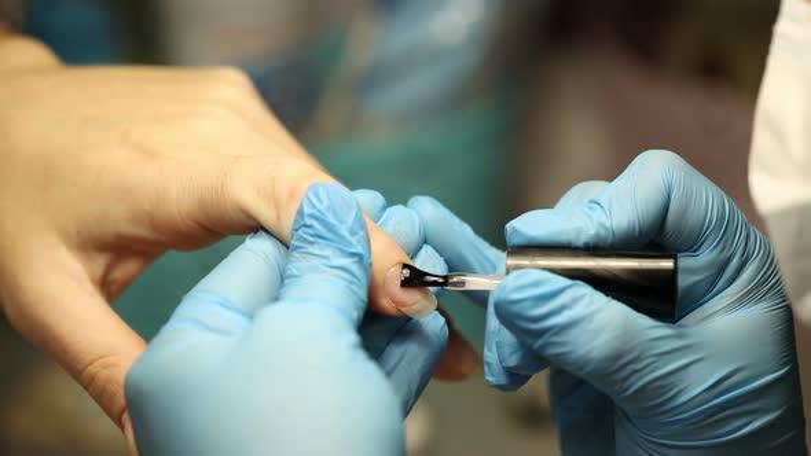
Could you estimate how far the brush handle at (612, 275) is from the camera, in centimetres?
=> 26.1 centimetres.
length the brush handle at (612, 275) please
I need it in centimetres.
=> 3.8 centimetres.
